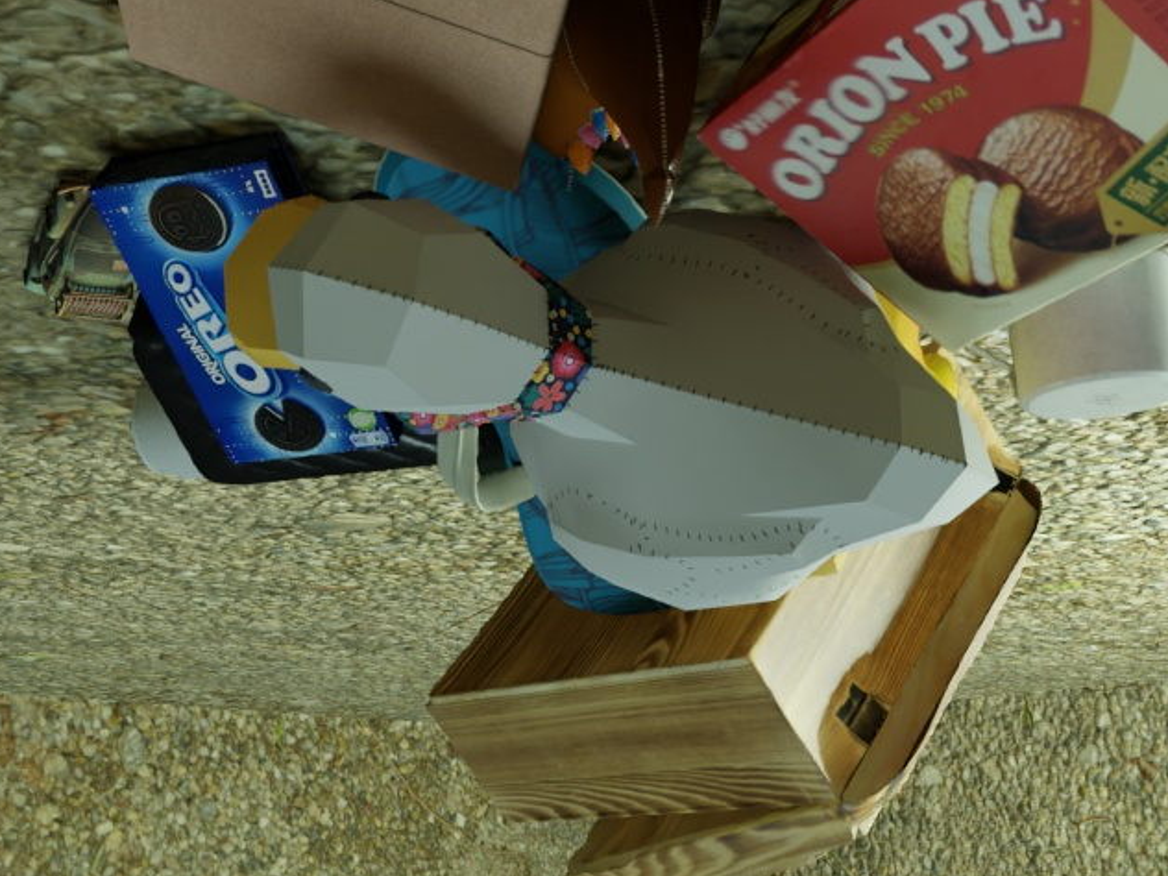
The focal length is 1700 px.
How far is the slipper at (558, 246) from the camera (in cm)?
73.1
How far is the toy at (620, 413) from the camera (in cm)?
58.6
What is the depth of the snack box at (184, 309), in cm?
71.0
